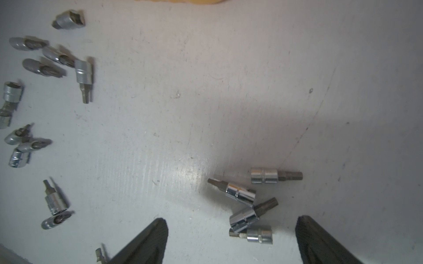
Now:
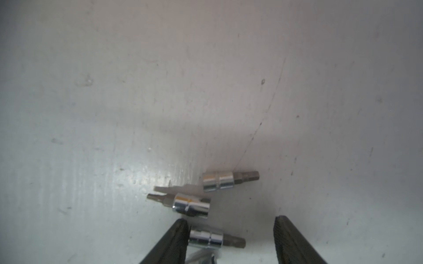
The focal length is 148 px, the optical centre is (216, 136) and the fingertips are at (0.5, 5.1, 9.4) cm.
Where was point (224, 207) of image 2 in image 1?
[268, 200]
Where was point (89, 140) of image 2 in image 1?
[174, 135]
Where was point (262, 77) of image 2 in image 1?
[310, 86]
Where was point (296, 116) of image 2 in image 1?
[346, 123]
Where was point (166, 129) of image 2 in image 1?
[224, 129]
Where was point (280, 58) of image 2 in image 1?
[330, 69]
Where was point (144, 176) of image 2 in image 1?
[206, 165]
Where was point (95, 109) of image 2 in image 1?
[179, 114]
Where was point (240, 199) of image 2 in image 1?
[283, 196]
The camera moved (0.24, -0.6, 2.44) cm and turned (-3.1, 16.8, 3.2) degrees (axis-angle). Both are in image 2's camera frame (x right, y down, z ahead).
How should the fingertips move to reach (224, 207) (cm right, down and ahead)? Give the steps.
Match in image 1: (268, 200)
Lens distortion: small
With the camera's turn undone = (268, 200) rotated by (3.1, -16.8, -3.2) degrees = (225, 186)
Disparity in y = 186 - 207 = -21 px
Pixels from centre = 186 - 136 = 50 px
Depth = (focal length · move down - pixels from centre · move ahead) / disparity = (148 · (-0.6) - 50 · 2.44) / (-21) = (-88.8 - 122) / (-21) = -210.8 / (-21) = 10.0 cm
Right of the camera ≈ 0.6 cm
Down from the camera ≈ 4.5 cm
Offset = (right, down, depth) - fingertips = (0.6, 4.5, 10.0) - (0.5, 5.1, 9.4) = (0.1, -0.6, 0.6) cm
Between the fingers? maybe
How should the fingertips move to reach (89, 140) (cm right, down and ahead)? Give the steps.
Match in image 1: (174, 135)
Lens distortion: small
With the camera's turn undone = (174, 135) rotated by (3.1, -16.8, -3.2) degrees = (121, 130)
Disparity in x = 121 - 89 = 32 px
Pixels from centre = 121 - 216 = -95 px
Depth = (focal length · move right - pixels from centre · move ahead) / disparity = (148 · 0.24 - (-95) · 2.44) / 32 = (35.52 - (-231.8)) / 32 = 267.32 / 32 = 8.4 cm
Right of the camera = (x - centre x) · depth / focal length = (89 - 216) · 8.4 / 148 = -7.2 cm
Down from the camera = (y - centre y) · depth / focal length = (140 - 136) · 8.4 / 148 = 0.2 cm
Offset = (right, down, depth) - fingertips = (-7.2, 0.2, 8.4) - (0.5, 5.1, 9.4) = (-7.7, -4.9, -1.0) cm
Between the fingers? no
